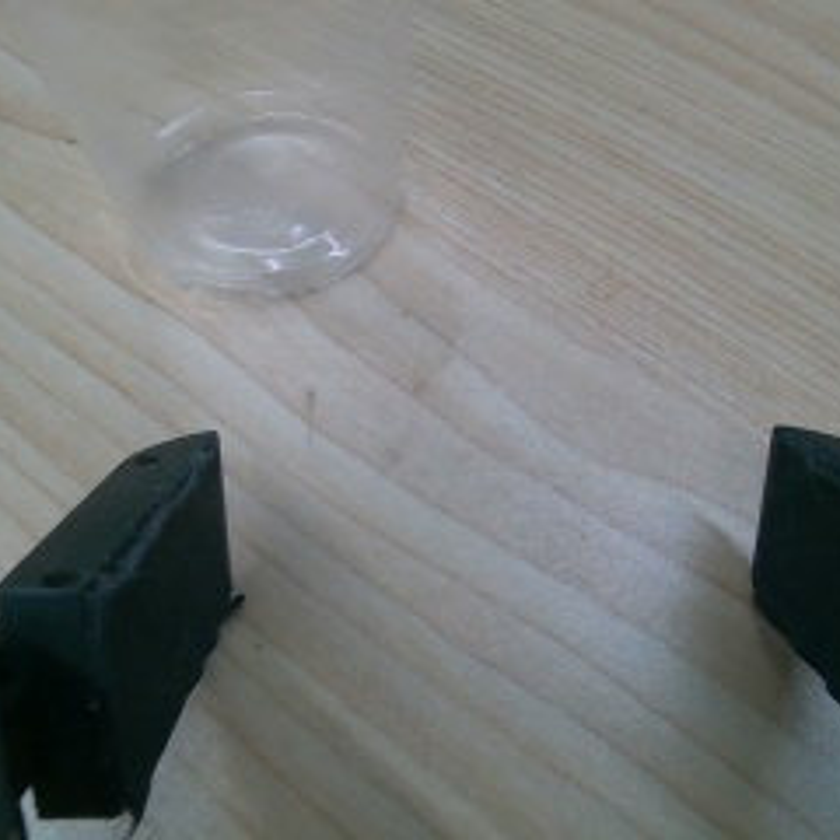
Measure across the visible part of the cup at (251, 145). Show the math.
True span ≈ 6.1 cm
Opposite edges: (82, 145), (400, 145)
Apparent span = 400 - 82 = 318 px
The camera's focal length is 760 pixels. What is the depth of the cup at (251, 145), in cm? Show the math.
Depth = focal length · true span / apparent span = 760 · 6.1 / 318 = 14.6 cm
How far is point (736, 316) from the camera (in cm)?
12.5
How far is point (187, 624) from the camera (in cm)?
7.5
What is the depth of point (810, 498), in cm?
7.7
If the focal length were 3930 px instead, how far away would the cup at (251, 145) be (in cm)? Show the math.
Depth = focal length · true span / apparent span = 3930 · 6.1 / 318 = 75.4 cm
